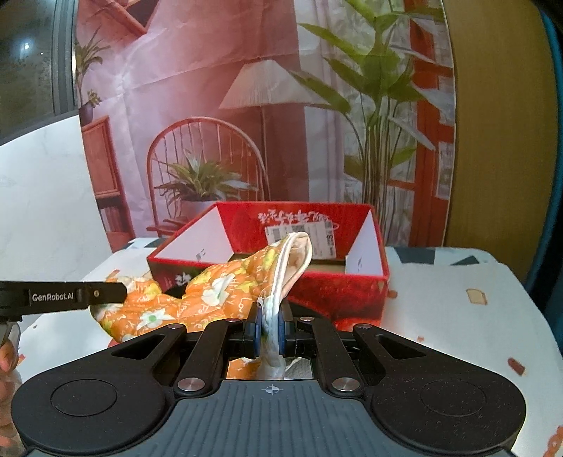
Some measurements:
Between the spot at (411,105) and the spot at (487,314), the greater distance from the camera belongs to the spot at (411,105).
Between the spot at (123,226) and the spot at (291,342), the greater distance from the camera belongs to the spot at (123,226).
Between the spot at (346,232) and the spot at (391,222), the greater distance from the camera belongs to the spot at (391,222).
